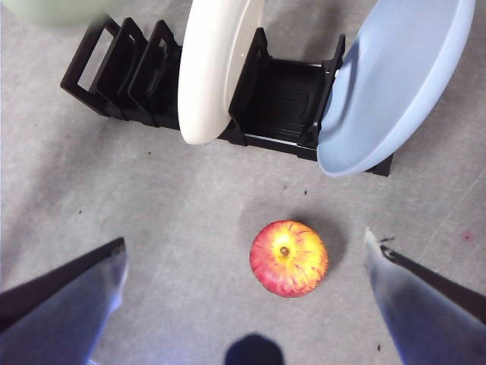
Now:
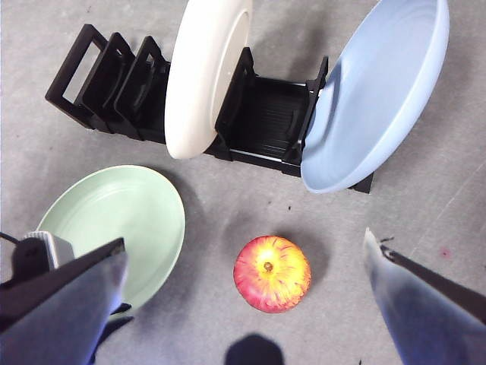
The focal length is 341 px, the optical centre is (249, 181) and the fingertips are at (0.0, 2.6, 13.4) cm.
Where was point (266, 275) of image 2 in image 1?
[283, 259]
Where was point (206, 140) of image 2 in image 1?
[220, 125]
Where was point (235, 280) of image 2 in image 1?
[252, 264]
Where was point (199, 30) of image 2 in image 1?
[211, 10]
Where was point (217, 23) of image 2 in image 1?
[229, 2]
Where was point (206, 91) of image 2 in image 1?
[219, 74]
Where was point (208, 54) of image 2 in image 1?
[220, 34]
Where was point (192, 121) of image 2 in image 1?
[206, 105]
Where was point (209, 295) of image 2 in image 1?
[226, 280]
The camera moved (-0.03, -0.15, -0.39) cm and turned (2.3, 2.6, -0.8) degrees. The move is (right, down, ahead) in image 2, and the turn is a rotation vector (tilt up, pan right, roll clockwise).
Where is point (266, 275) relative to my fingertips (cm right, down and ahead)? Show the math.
Same point in image 1: (283, 259)
Lens distortion: small
Corrected for the turn = (283, 259) rotated by (-2.3, -2.6, 0.8) degrees = (266, 274)
Shift in y = 274 - 275 = -1 px, too small to triangulate
Depth: about 31.1 cm
Right of the camera = (x - centre x) * depth / focal length = (266 - 249) * 31.1 / 341 = 1.6 cm
Down from the camera = (y - centre y) * depth / focal length = (275 - 181) * 31.1 / 341 = 8.6 cm
Offset = (right, down, depth) - fingertips = (1.6, 8.6, 31.1) - (0.0, 2.6, 13.4) = (1.6, 6.0, 17.7) cm
Between the fingers? no
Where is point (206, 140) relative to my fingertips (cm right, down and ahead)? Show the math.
Same point in image 1: (220, 125)
Lens distortion: small
Corrected for the turn = (220, 125) rotated by (-2.3, -2.6, 0.8) degrees = (205, 138)
Shift in y = 138 - 140 = -2 px, too small to triangulate
Depth: about 35.2 cm
Right of the camera = (x - centre x) * depth / focal length = (206 - 249) * 35.2 / 341 = -4.4 cm
Down from the camera = (y - centre y) * depth / focal length = (140 - 181) * 35.2 / 341 = -4.2 cm
Offset = (right, down, depth) - fingertips = (-4.4, -4.2, 35.2) - (0.0, 2.6, 13.4) = (-4.4, -6.8, 21.8) cm
Between the fingers? no
